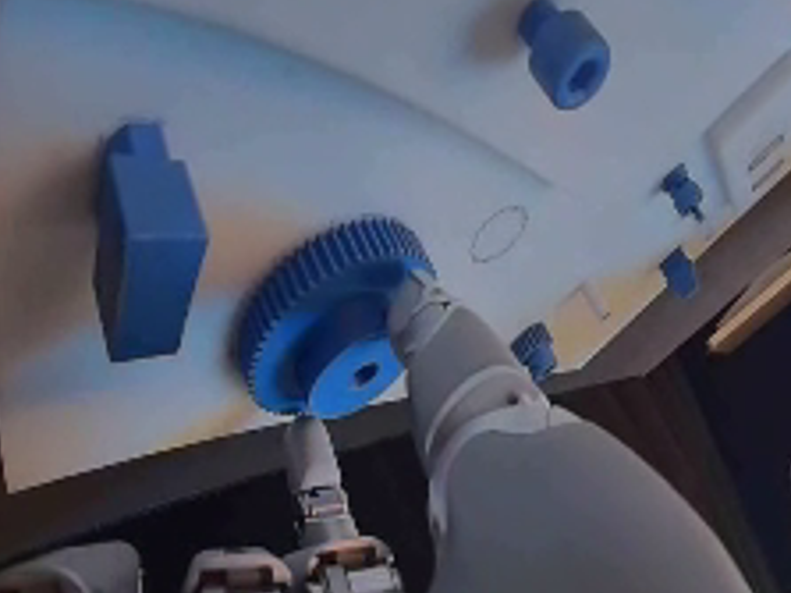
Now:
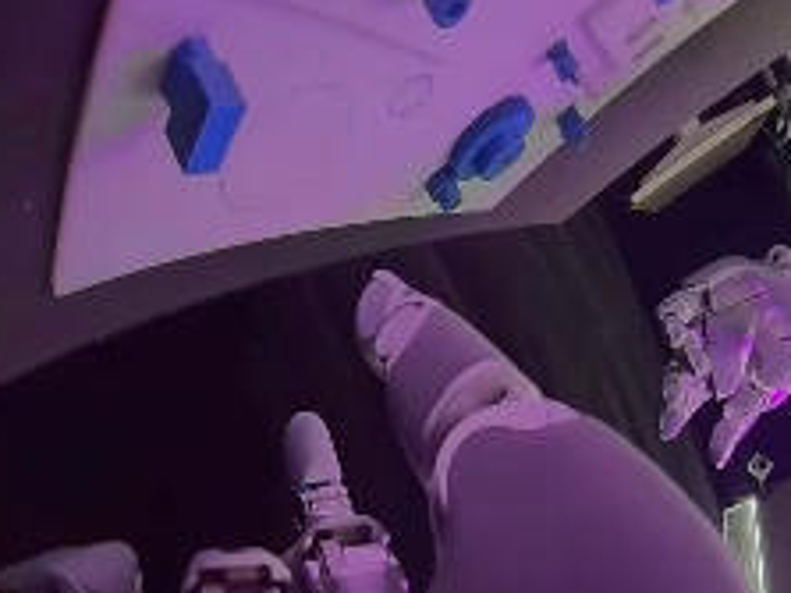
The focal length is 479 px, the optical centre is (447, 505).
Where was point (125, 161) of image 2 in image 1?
[63, 328]
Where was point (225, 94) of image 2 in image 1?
[168, 217]
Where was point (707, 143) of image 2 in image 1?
[785, 277]
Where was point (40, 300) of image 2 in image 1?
out of view
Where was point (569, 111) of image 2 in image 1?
[675, 254]
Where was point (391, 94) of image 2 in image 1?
[474, 230]
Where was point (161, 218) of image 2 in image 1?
[149, 397]
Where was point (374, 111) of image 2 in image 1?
[450, 255]
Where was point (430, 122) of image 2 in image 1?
[523, 270]
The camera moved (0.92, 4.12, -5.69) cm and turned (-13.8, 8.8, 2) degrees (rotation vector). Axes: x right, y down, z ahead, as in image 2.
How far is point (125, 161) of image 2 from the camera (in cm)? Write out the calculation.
In image 1: (63, 328)
Lens distortion: too large to triangulate
Depth by eye ≈ 11.2 cm
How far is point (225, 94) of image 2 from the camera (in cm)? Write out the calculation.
In image 1: (168, 217)
Lens distortion: too large to triangulate
Depth by eye ≈ 9.3 cm
